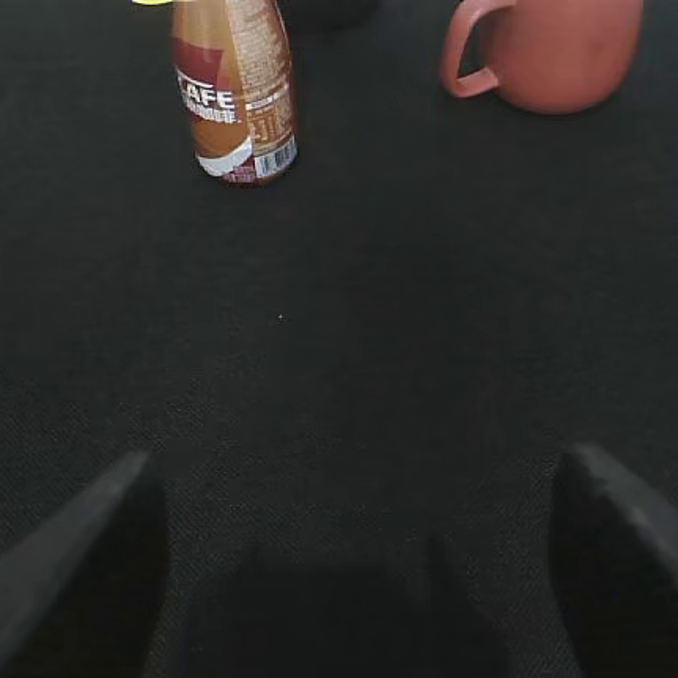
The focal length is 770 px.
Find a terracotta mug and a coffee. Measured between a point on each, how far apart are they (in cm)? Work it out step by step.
Terracotta mug: pixel (556, 47), depth ≈ 39.0 cm
Coffee: pixel (233, 95), depth ≈ 35.7 cm
Offset in the image plane ≈ 16.0 cm
Depth offset = 39.0 − 35.7 = 3.3 cm
Total distance = √(offset in the image plane² + depth offset²) = √(16.0² + 3.3²) = 16.3 cm
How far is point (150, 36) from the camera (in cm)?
48.2
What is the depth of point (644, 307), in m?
0.33
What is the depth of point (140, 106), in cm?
43.7
